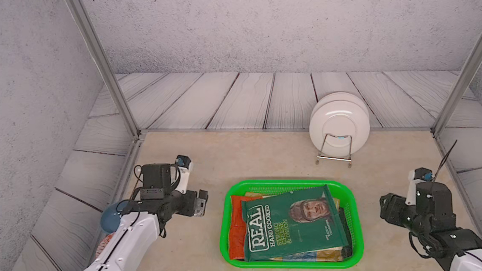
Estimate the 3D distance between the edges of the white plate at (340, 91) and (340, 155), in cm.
21.3
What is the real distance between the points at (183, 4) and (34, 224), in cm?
68.3
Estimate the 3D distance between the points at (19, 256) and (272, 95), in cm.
83.7
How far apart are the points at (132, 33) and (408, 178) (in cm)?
88.5
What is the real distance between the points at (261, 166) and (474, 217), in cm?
72.2
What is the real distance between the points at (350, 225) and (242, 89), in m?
0.58
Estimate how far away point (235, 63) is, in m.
1.05
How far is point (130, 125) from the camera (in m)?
1.22
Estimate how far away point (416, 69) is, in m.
1.07
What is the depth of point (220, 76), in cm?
108.9
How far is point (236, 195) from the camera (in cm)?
93.5
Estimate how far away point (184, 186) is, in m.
0.80
